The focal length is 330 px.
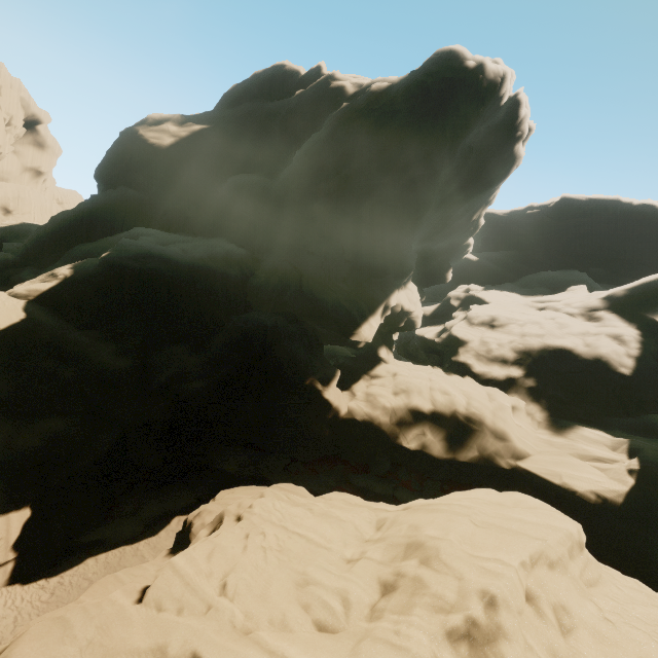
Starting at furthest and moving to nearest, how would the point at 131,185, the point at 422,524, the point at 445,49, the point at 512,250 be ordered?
the point at 512,250
the point at 131,185
the point at 445,49
the point at 422,524

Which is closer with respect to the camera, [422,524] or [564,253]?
[422,524]

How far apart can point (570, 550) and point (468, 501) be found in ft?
8.35

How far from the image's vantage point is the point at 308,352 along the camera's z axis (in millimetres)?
23641

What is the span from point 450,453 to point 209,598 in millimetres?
17681

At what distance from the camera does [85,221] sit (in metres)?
30.5

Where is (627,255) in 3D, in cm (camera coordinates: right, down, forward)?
(4301, -1059, 4738)

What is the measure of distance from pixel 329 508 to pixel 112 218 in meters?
33.8

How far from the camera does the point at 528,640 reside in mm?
6289

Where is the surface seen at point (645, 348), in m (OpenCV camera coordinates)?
(24.43, 1.47, 25.42)

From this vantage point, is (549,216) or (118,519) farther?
(549,216)

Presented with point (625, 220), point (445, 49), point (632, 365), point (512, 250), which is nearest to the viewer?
point (632, 365)

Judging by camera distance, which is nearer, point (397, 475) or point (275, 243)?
point (397, 475)

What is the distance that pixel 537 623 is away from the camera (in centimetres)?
663

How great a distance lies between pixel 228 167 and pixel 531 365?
33184mm

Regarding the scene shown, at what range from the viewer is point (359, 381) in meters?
26.1

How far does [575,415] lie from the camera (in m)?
24.0

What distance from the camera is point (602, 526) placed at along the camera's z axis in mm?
17438

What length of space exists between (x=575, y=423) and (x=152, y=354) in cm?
2838

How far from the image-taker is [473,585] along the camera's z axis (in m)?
6.85

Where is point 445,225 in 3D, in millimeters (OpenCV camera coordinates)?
(12148, -10757, 34250)

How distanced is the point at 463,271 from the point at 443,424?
1327 inches

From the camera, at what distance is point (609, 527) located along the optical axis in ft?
56.6
